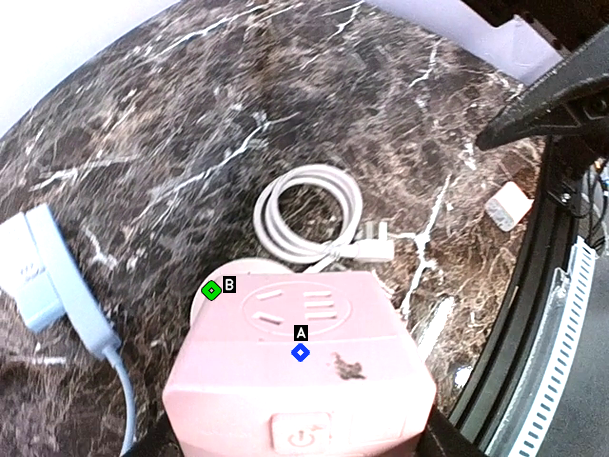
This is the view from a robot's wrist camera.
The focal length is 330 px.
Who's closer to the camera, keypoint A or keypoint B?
Keypoint A
